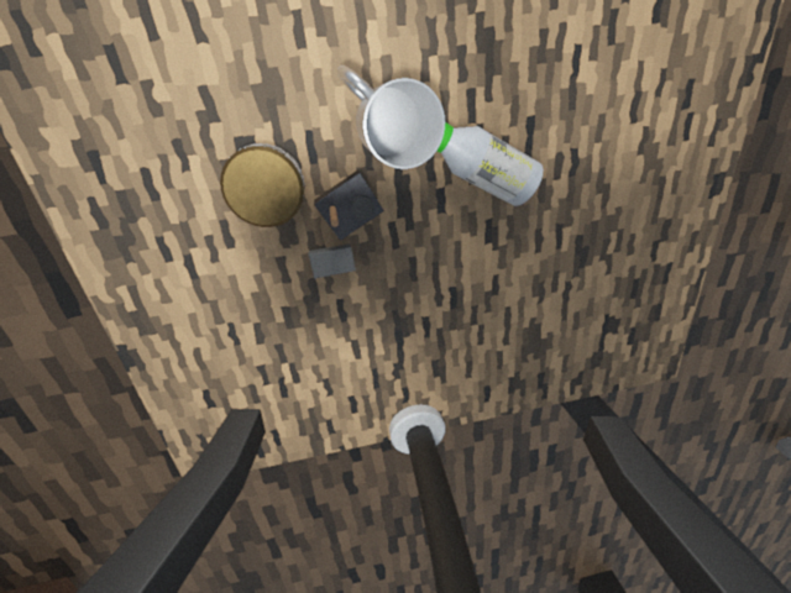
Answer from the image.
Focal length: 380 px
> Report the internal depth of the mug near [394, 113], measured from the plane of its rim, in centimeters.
9.3
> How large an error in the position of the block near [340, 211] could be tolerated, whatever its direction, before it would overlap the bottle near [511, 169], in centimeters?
7.9
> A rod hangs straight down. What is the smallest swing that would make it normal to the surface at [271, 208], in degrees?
0
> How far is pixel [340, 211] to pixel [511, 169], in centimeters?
19.5
